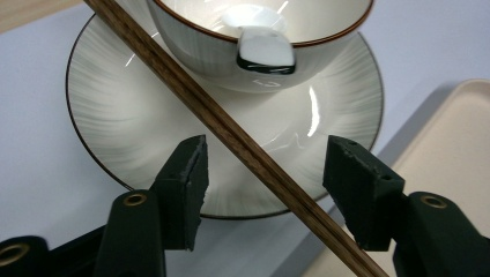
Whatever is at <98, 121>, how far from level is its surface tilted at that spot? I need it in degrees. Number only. 51
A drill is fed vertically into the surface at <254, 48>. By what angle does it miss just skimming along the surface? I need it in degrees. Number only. 72
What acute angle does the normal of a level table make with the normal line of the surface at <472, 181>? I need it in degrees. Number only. 1
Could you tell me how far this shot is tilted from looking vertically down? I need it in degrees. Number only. 25
